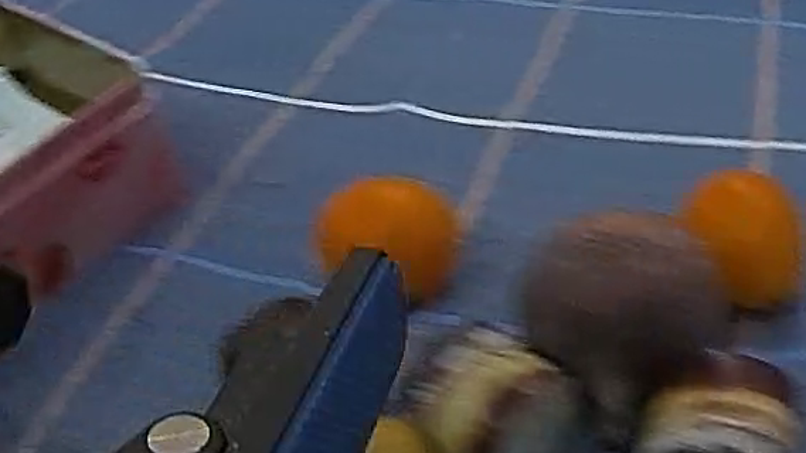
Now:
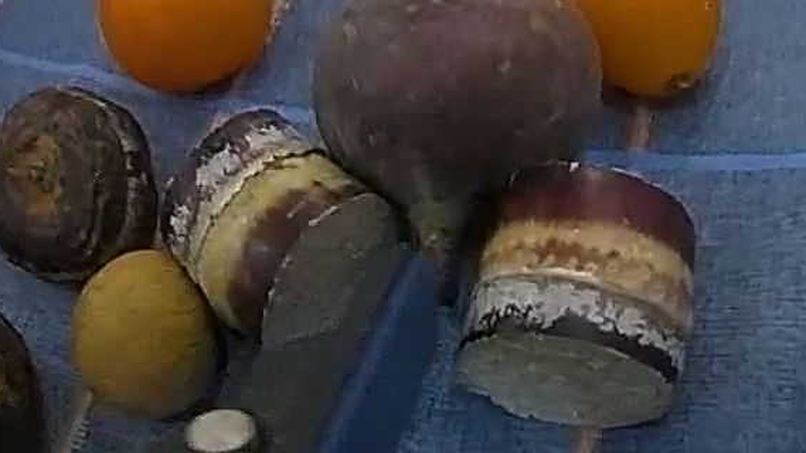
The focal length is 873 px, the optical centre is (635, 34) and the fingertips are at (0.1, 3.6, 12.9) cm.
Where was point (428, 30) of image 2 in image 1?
[618, 265]
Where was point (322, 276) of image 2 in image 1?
[529, 434]
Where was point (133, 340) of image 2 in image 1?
out of view
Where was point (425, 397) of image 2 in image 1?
out of view
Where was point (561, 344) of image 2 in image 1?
out of view
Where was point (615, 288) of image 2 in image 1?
[751, 429]
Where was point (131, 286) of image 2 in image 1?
[387, 444]
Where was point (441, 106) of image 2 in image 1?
[628, 318]
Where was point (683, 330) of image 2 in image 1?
out of view
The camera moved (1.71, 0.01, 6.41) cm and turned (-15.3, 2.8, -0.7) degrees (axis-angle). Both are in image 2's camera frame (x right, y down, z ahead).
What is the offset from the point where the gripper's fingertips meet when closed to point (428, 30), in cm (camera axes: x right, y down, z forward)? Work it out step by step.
Match in image 1: (618, 265)
Lens distortion: small
Corrected for the turn = (618, 265) rotated by (15.3, -2.8, 0.7) degrees = (575, 26)
Disparity in x = 575 - 428 = 147 px
Pixels from centre = 575 - 635 = -60 px
Depth = (focal length * move right - pixels from centre * move ahead) / disparity = (873 * 1.71 - (-60) * 6.41) / 147 = (1492.83 - (-384.6)) / 147 = 1877.43 / 147 = 12.8 cm
Right of the camera = (x - centre x) * depth / focal length = (428 - 635) * 12.8 / 873 = -3.0 cm
Down from the camera = (y - centre y) * depth / focal length = (30 - 34) * 12.8 / 873 = -0.1 cm
From the fingertips = (right, down, depth) - fingertips = (-3.0, -0.1, 12.8) - (0.1, 3.6, 12.9) = (-3.1, -3.7, -0.1) cm
Between the fingers? no
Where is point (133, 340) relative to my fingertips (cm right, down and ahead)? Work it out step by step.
Match in image 1: out of view, so can't triangulate
Depth ~ 11.3 cm
Right of the camera ~ -7.8 cm
Down from the camera ~ 4.8 cm
From the fingertips = (right, down, depth) - fingertips = (-7.8, 4.8, 11.3) - (0.1, 3.6, 12.9) = (-7.9, 1.2, -1.6) cm
Between the fingers? no
